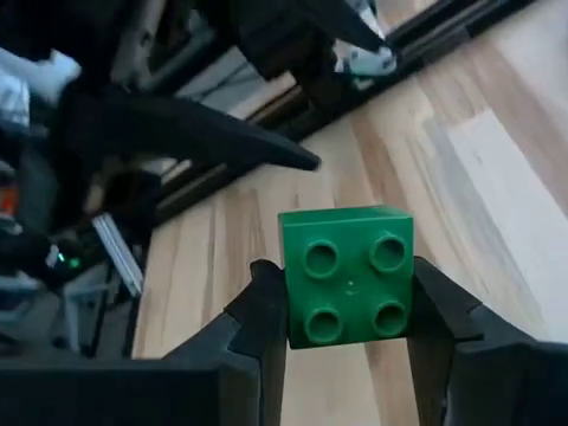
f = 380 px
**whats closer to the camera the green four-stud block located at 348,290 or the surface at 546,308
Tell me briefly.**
The green four-stud block located at 348,290 is the nearer one.

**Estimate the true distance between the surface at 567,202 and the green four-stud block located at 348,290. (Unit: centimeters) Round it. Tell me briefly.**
Just about 27 cm.

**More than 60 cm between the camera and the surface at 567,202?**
No.

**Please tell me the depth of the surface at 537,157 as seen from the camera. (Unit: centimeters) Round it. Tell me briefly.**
Roughly 31 cm from the viewpoint.

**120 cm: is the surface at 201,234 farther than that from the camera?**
No.

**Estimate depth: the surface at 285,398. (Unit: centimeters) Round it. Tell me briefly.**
Estimated at 34 cm.

